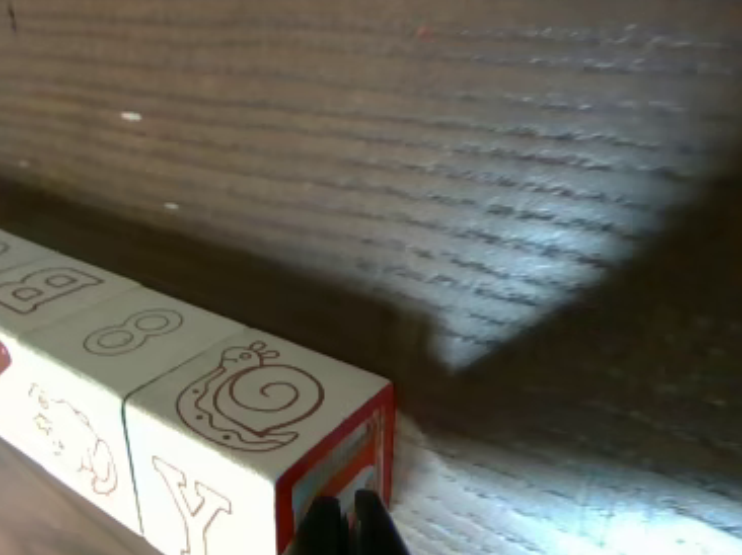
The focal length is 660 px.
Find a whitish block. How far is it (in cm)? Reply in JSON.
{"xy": [262, 428], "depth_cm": 9.2}
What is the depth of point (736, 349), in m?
0.07
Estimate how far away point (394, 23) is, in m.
0.08
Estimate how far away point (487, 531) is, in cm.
10.3
